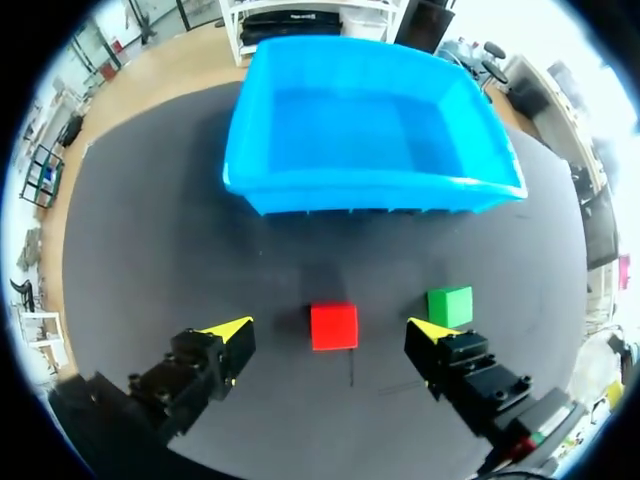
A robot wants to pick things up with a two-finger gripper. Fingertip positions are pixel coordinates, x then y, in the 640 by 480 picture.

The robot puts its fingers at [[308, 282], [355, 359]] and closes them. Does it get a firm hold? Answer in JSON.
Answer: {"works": true}

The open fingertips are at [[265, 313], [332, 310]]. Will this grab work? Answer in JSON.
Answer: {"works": false, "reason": "finger_hits_object"}

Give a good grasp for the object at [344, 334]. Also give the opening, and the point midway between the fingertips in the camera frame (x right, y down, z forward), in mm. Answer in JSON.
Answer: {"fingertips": [[297, 324], [364, 320]], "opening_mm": 51, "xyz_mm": [2, 59, 150]}

